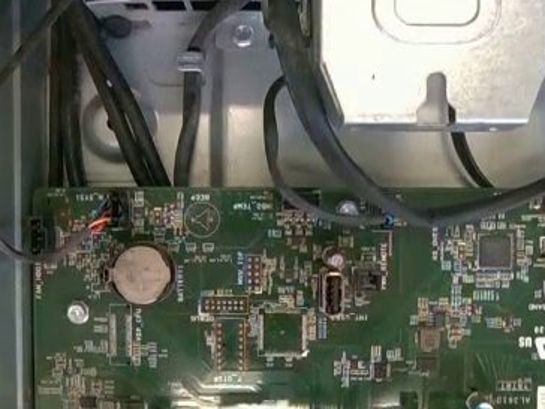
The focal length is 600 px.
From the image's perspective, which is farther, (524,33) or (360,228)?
(360,228)

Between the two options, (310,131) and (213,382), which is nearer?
(310,131)

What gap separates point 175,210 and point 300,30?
0.089m

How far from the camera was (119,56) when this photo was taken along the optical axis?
22.5cm

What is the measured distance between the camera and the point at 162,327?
0.677 feet

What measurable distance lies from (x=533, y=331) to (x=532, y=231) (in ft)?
0.115

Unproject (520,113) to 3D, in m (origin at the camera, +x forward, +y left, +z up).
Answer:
(0.127, -0.052, 0.019)

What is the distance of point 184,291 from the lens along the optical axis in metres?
0.207

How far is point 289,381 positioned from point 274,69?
4.44 inches

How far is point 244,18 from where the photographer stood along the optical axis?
0.711ft

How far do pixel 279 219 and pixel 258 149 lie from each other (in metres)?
0.030

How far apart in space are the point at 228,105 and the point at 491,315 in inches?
4.75

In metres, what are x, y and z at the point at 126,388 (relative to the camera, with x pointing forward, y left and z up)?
(0.206, 0.052, -0.065)

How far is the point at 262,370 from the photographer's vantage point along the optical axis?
8.12 inches

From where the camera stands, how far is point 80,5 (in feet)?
0.676

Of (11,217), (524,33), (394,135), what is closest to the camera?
(524,33)

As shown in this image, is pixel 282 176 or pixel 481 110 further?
pixel 282 176

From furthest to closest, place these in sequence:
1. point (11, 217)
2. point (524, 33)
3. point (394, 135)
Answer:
point (394, 135), point (11, 217), point (524, 33)

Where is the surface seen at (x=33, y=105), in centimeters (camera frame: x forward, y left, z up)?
(21.3, 8.6, 3.5)

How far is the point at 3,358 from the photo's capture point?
7.46 inches

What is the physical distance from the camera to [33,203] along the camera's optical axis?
0.676 feet

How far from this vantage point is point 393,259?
0.207 m

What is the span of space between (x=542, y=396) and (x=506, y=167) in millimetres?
82
